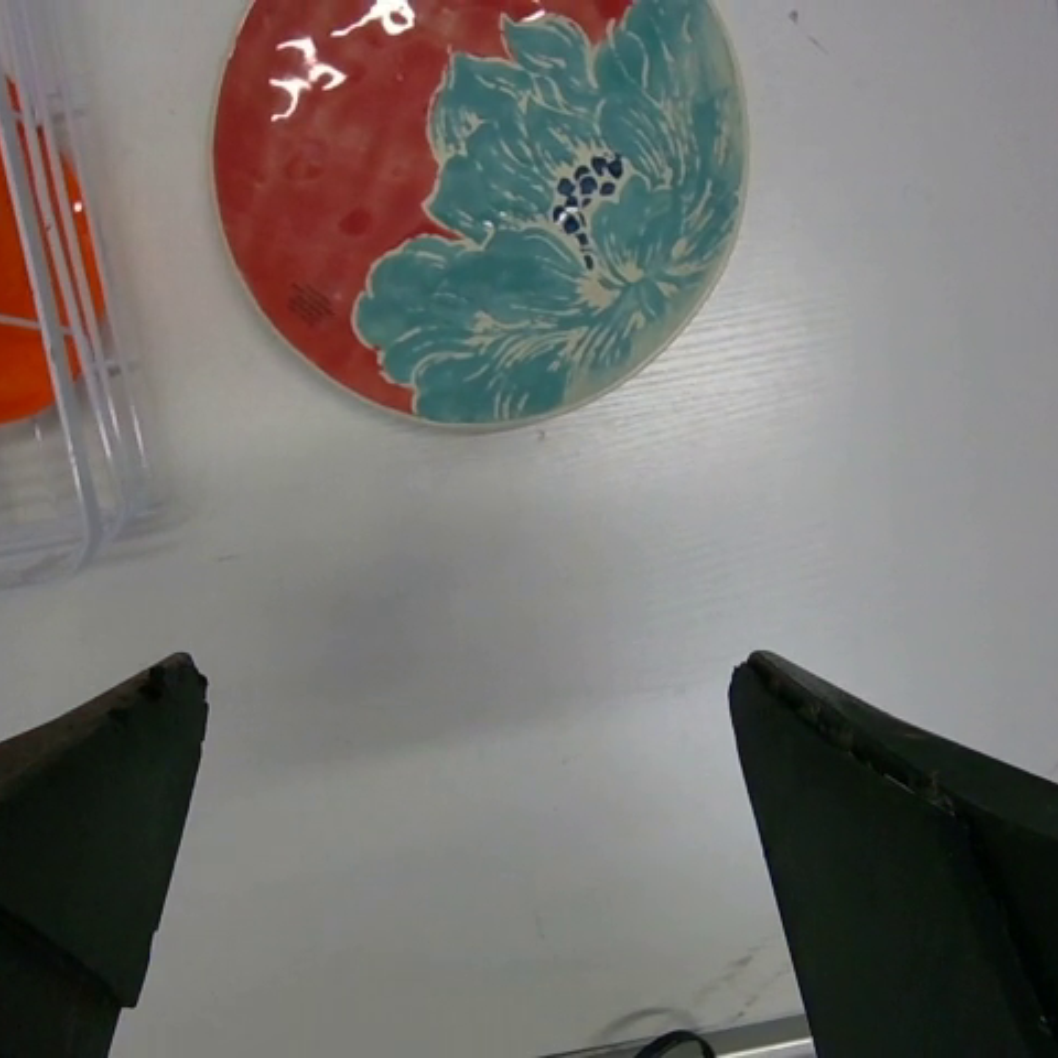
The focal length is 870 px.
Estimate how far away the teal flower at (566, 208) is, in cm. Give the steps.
Actual span ≈ 12.2 cm
Edges: (437, 159), (722, 268)
Span in pixels = √((722 - 437)² + (268 - 159)²) = 305 px
Depth = focal length × actual span / span in pixels = 870 × 12.2 / 305 = 34.8 cm
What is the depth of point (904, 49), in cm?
35.7
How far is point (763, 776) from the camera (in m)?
0.13
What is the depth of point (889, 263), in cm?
36.9
